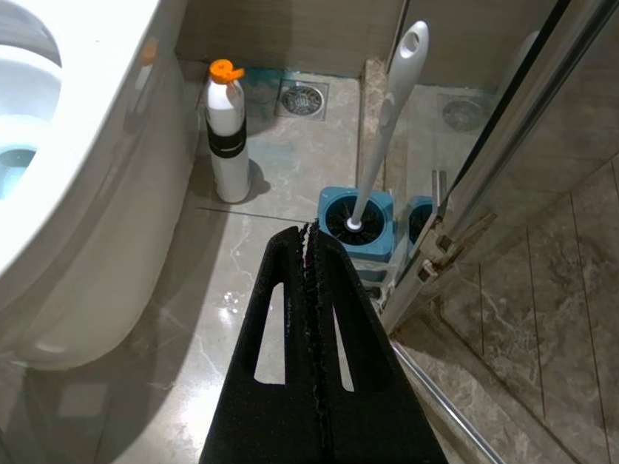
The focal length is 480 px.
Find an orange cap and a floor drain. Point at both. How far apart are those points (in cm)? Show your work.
Orange cap: at (222, 69), depth ≈ 63.3 cm
Floor drain: at (301, 101), depth ≈ 96.7 cm
Gap across the image ≈ 15.5 cm
Depth gap = 96.7 − 63.3 = 33.4 cm
Total distance = √(gap across the image² + depth gap²) = √(15.5² + 33.4²) = 36.8 cm
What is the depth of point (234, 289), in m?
0.79
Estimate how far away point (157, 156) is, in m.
0.72
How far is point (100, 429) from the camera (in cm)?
69.9
